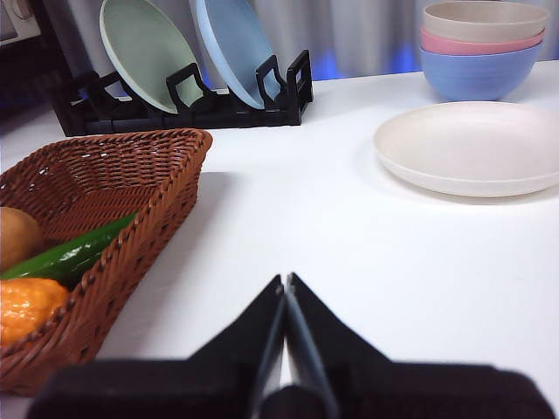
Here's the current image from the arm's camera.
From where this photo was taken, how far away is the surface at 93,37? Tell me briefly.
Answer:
Roughly 83 cm.
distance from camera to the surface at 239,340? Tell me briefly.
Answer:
Estimated at 9 cm.
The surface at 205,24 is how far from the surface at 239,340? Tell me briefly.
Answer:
50 cm or so.
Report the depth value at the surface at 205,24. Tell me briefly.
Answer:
Somewhere near 50 cm.
